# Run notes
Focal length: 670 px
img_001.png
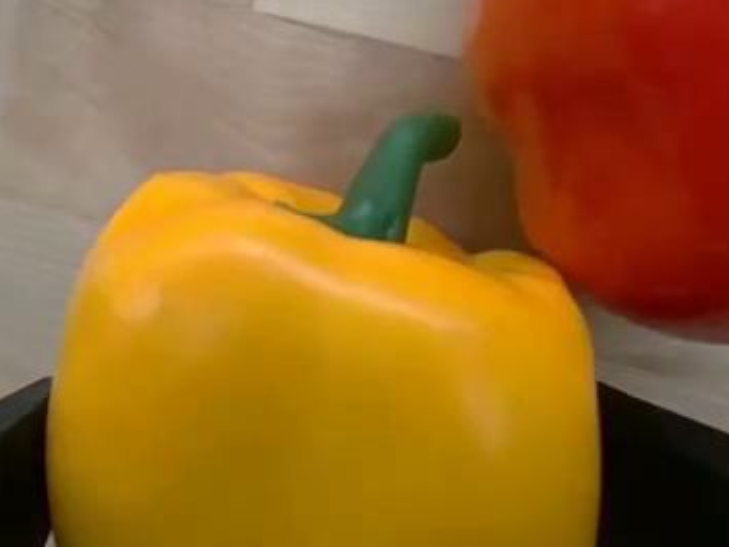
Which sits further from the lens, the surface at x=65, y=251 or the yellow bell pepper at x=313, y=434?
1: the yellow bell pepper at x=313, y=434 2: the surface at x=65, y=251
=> 2
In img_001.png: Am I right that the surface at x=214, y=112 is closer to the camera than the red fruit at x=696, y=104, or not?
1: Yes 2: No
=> 2
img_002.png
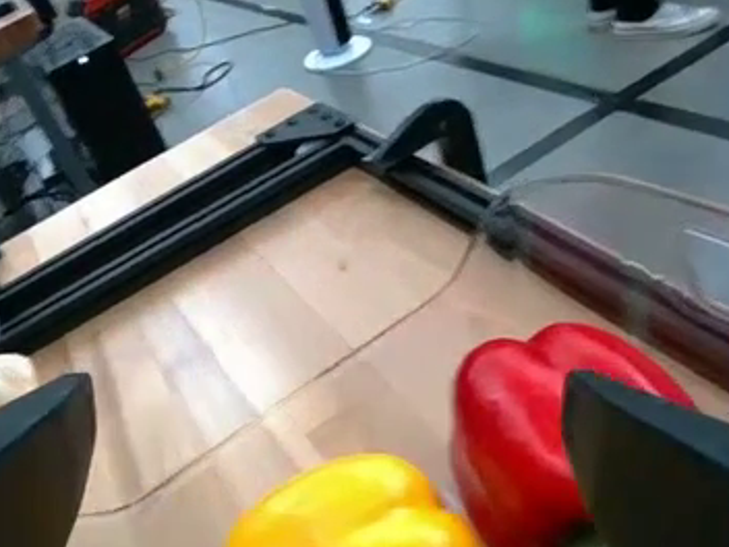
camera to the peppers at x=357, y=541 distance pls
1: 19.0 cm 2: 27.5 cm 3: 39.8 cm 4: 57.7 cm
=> 1
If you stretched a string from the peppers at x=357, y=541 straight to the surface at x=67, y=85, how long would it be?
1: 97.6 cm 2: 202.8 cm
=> 2
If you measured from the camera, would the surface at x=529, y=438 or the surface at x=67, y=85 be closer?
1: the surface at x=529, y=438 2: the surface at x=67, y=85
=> 1
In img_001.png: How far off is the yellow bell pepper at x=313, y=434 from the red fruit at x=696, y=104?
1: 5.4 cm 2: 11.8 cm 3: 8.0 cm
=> 1
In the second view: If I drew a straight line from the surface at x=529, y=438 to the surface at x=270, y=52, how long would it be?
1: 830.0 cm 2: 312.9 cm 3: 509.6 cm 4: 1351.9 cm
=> 2
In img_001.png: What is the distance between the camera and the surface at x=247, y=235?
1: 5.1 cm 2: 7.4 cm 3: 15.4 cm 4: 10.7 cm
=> 2
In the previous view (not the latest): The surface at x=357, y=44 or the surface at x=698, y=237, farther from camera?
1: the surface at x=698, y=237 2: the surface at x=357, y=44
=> 2
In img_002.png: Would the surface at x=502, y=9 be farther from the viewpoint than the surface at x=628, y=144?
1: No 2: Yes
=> 2
